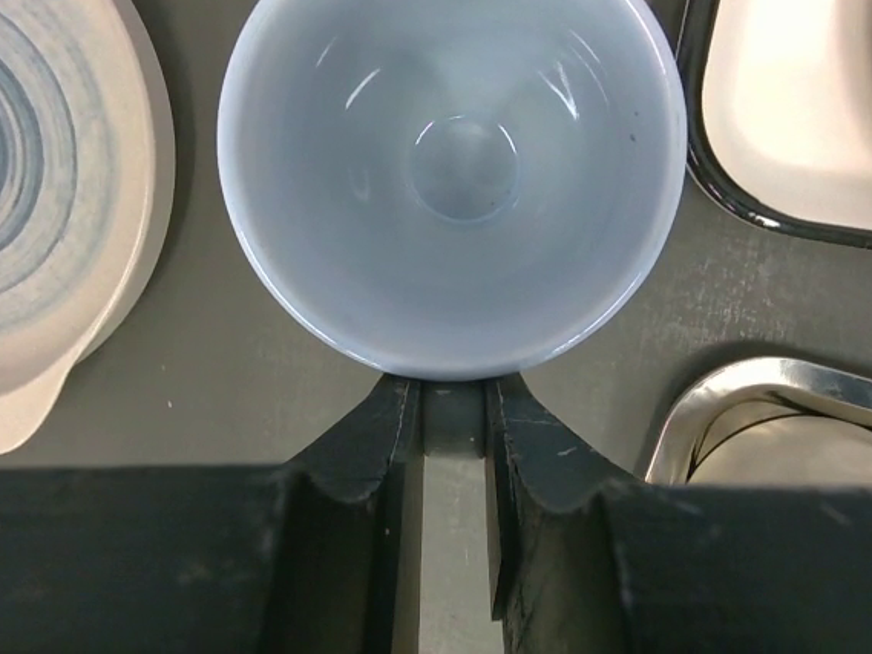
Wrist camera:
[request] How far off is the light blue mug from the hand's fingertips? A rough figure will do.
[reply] About 6 cm.
